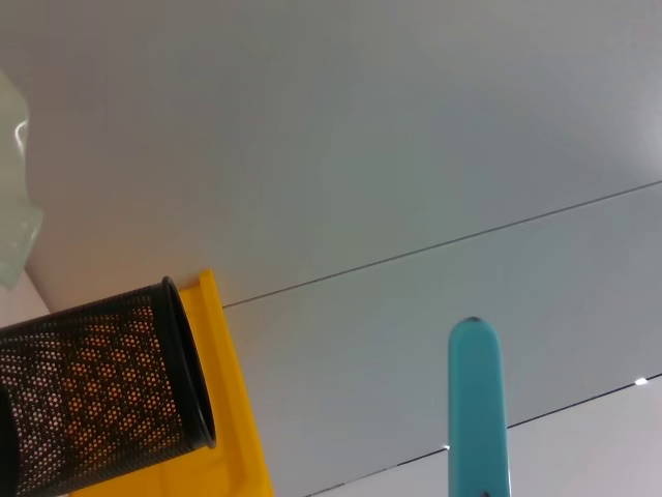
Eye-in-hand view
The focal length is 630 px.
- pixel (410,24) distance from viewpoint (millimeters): 402
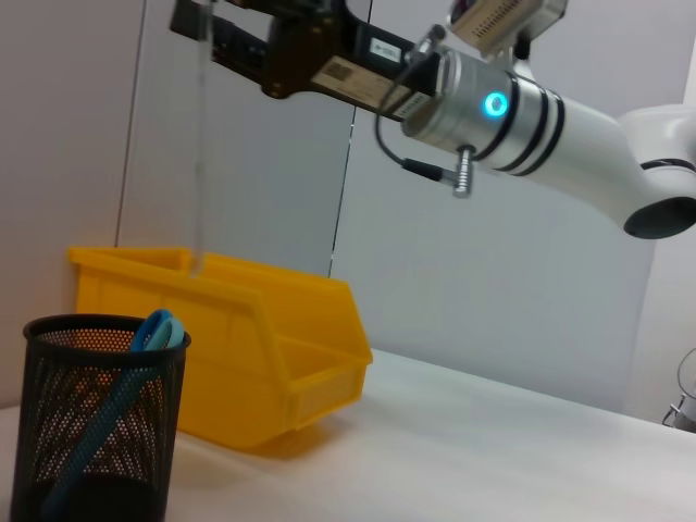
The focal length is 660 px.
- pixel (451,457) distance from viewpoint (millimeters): 528
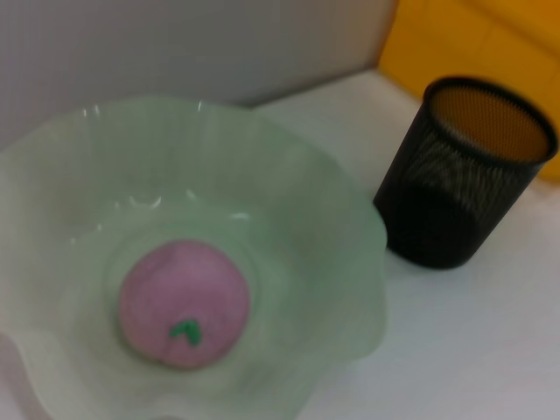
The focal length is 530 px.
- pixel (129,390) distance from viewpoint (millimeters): 265
